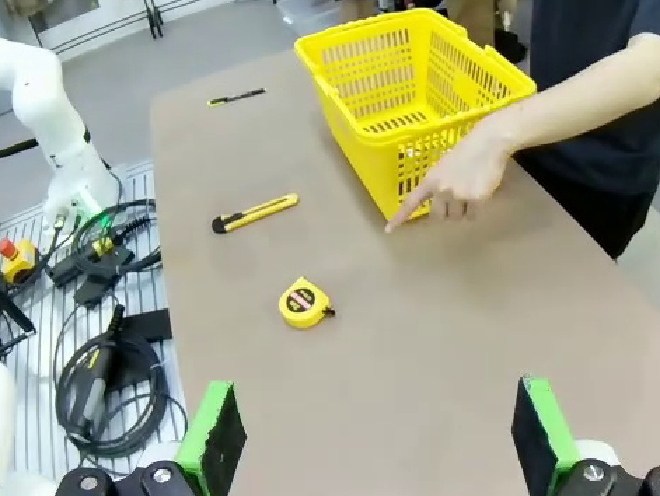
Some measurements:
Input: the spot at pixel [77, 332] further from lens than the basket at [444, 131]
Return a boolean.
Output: True
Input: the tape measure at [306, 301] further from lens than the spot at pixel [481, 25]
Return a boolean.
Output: False
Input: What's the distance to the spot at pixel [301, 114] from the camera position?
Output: It's roughly 99.5 cm from the lens.
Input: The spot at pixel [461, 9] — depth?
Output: Depth: 205.2 cm.
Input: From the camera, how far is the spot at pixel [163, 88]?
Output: 297.3 cm from the camera.
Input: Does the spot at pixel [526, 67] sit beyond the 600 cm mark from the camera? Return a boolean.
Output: False
